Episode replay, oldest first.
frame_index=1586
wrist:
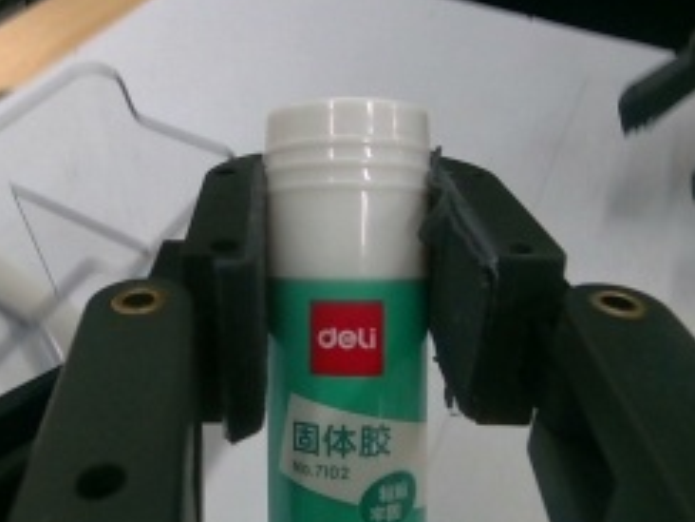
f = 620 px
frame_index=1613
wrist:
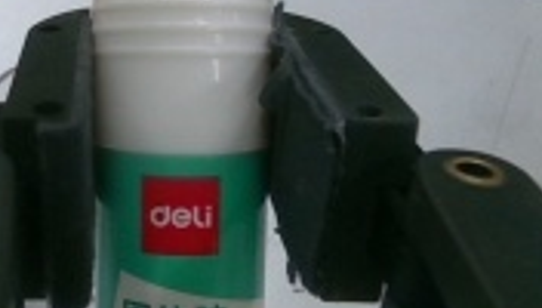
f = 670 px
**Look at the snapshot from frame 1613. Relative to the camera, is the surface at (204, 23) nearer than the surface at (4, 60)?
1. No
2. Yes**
2. Yes

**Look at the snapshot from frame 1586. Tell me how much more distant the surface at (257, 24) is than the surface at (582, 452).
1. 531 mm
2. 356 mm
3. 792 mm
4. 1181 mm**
2. 356 mm

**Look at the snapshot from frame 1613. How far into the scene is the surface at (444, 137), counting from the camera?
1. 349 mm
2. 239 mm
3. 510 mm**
1. 349 mm

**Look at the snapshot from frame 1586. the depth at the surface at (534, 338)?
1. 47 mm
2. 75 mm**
2. 75 mm

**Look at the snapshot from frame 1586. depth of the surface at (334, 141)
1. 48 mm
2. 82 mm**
2. 82 mm

